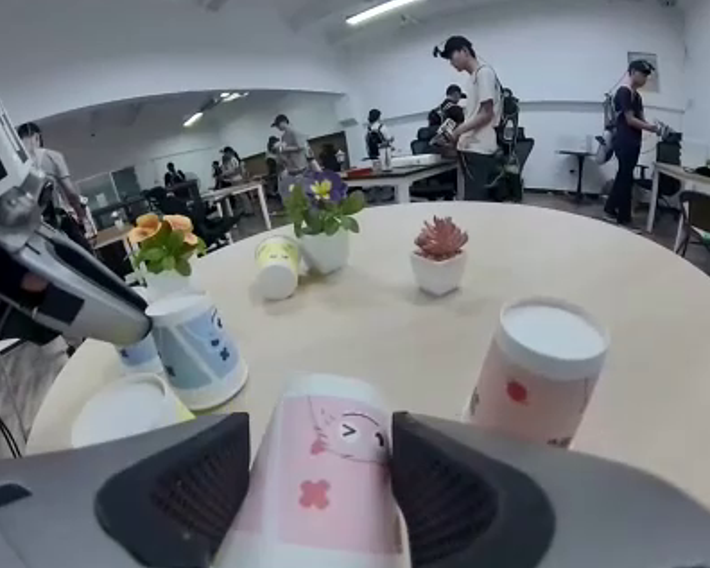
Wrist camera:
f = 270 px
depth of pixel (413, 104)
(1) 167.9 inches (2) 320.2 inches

1

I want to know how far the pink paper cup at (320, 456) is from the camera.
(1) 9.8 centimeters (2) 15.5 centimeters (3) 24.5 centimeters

1

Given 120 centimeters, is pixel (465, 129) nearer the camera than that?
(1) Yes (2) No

2

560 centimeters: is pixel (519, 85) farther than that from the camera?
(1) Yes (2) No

2

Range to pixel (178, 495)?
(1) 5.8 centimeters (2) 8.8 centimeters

1

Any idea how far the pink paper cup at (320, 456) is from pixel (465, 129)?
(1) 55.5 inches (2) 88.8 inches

2

